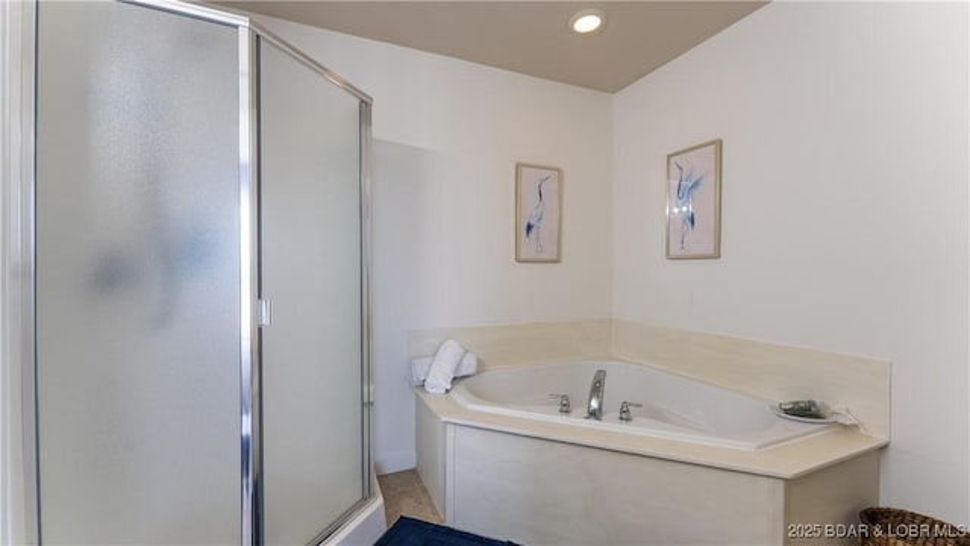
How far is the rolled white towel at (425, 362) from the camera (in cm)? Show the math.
Endpoints: (411, 373), (478, 360)
Real size ≈ 37.9 cm
Size in the image = sqrt((478 - 411)^2 + (373 - 360)^2) = 68 px
Focal length ≈ 400 px
Distance = focal length * real size / size in the image = 400 * 37.9 / 68 = 222.9 cm
